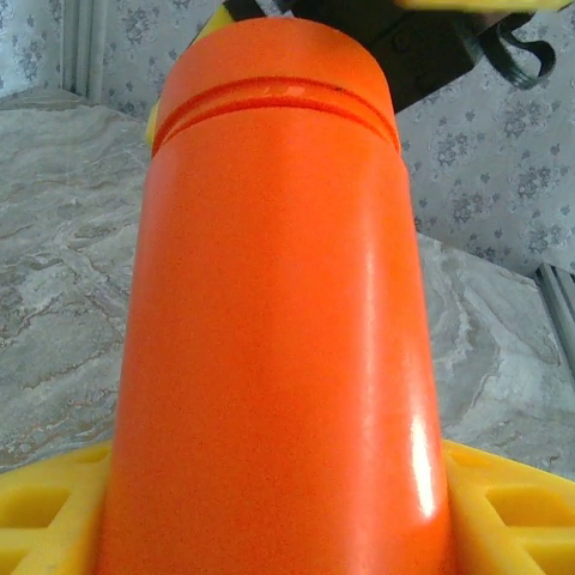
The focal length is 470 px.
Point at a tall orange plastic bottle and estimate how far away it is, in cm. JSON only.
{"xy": [277, 443], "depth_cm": 5.5}
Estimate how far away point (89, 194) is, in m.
0.47
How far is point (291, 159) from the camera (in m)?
0.07
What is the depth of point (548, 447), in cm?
38.5
